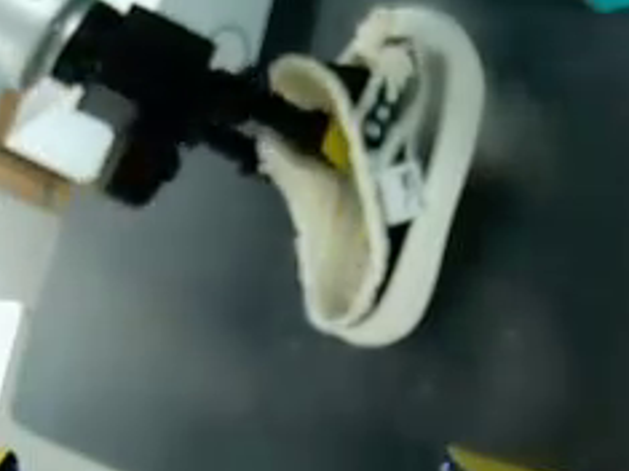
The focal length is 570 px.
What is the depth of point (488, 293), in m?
0.33
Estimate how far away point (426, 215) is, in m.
0.35
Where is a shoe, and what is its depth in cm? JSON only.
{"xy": [370, 204], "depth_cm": 33.2}
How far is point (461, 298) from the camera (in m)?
0.34
